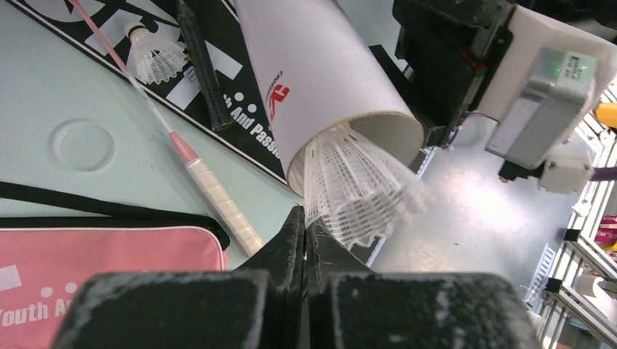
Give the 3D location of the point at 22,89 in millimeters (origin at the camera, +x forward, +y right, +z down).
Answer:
(378, -352, -105)

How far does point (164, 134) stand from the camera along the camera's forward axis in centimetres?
42.8

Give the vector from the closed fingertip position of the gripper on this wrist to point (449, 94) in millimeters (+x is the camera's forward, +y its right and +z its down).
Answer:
(41, 87, -67)

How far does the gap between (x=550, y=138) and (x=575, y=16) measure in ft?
0.372

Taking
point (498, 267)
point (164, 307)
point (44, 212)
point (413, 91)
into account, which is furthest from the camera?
point (498, 267)

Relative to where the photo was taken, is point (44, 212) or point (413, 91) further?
point (44, 212)

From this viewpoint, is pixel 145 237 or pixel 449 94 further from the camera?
pixel 145 237

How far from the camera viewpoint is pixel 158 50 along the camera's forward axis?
42.3 centimetres

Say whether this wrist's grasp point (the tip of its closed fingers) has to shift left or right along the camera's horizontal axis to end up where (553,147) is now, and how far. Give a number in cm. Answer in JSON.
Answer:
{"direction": "right", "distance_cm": 10.7}

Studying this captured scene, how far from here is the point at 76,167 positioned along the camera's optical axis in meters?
0.389

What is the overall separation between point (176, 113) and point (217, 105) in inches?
2.40

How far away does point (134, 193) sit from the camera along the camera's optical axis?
1.343ft

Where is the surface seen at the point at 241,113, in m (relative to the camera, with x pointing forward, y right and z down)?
(0.445, -0.098, -0.088)

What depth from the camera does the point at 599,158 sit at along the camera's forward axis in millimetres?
753

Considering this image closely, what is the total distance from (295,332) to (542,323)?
2.594 ft

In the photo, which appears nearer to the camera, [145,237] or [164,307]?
[164,307]

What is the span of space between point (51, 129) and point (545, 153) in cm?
49.5

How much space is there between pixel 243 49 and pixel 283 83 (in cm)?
34.4

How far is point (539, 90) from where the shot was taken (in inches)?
4.75

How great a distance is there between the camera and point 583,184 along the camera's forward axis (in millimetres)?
147

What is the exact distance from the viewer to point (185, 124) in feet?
1.421

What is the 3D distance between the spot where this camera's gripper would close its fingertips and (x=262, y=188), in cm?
32.3

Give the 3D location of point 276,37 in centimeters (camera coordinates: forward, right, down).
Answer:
(16.4, -1.8, -7.3)

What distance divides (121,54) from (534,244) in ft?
2.663

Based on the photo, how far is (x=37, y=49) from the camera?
387mm

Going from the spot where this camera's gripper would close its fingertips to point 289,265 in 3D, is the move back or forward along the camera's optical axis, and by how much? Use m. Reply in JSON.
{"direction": "back", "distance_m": 0.069}

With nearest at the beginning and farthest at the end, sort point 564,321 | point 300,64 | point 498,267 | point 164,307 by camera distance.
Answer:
point 164,307, point 300,64, point 498,267, point 564,321
